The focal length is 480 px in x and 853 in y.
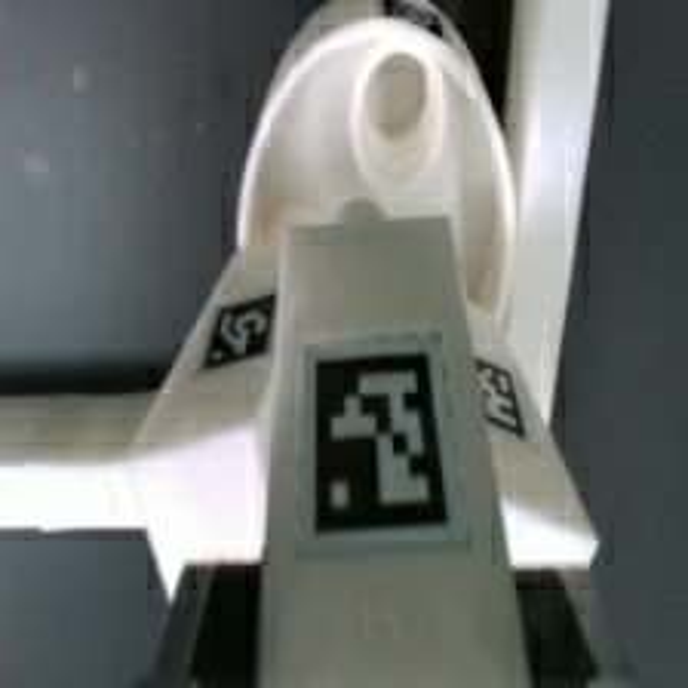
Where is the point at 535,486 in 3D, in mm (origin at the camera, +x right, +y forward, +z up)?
(54, 139, -24)

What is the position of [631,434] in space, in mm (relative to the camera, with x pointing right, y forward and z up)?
(140, 241, -27)

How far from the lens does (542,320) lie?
18.6 cm

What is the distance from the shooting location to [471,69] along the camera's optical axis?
0.550 feet

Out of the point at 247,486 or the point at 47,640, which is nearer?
the point at 247,486

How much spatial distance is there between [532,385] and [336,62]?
105 millimetres

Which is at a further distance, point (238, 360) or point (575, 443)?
point (575, 443)

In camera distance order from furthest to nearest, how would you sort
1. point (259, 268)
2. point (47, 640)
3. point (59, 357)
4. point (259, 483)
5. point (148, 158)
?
point (47, 640)
point (59, 357)
point (148, 158)
point (259, 268)
point (259, 483)

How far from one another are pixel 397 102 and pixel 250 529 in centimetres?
10.5

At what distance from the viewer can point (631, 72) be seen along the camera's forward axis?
18.8cm

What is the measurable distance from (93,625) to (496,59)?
27.6cm

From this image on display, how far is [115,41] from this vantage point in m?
0.185

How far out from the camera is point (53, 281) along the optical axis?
216mm

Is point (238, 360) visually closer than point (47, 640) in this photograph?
Yes

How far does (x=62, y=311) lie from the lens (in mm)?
221

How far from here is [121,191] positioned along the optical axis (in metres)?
0.203

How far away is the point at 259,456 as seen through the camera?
12.9 centimetres

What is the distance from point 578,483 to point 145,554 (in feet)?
0.763

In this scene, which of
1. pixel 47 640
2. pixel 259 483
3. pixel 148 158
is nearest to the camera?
pixel 259 483

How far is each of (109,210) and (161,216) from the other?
22 mm

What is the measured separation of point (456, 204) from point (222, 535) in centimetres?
11.1

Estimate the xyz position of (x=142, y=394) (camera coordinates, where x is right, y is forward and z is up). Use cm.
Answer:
(-9.8, 23.3, -1.5)

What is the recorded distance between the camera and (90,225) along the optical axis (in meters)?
0.208
